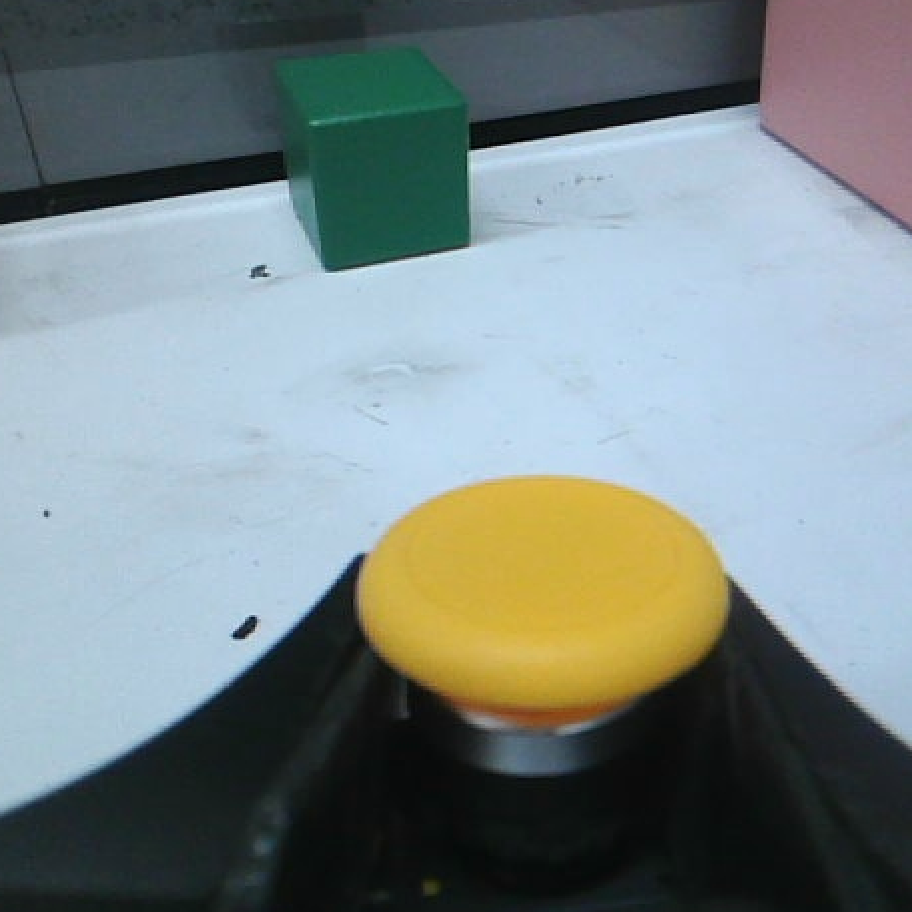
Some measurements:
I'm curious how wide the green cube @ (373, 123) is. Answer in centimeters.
5.7
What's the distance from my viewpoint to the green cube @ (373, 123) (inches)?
11.2
